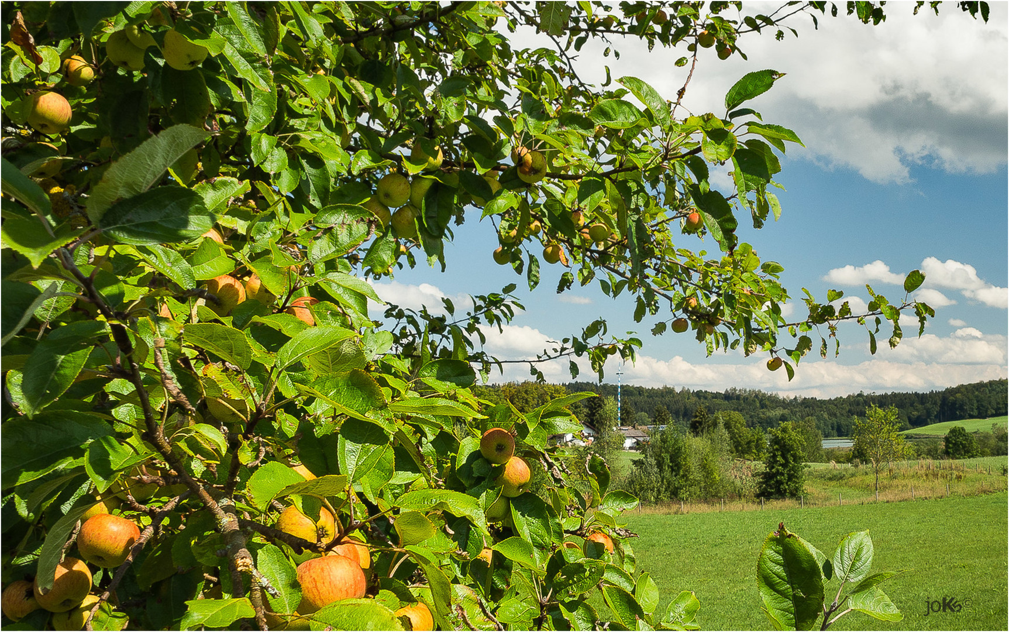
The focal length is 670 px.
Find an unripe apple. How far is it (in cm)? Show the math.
Pixel: (329, 581)
Edge pixels: (302, 590), (363, 572)
Size in the image = sqrt((363 - 302)^2 + (590 - 572)^2) = 64 px
Real size: about 6.1 cm
Distance = focal length * real size / size in the image = 670 * 6.1 / 64 = 63.9 cm
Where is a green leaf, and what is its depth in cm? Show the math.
Pixel: (141, 168)
Edge pixels: (88, 209), (196, 127)
Size in the image = sqrt((196 - 88)^2 + (209 - 127)^2) = 136 px
Real size: about 9.6 cm
Distance = focal length * real size / size in the image = 670 * 9.6 / 136 = 47.3 cm
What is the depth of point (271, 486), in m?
0.639
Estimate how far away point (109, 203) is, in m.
0.482
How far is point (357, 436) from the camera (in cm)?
67.9
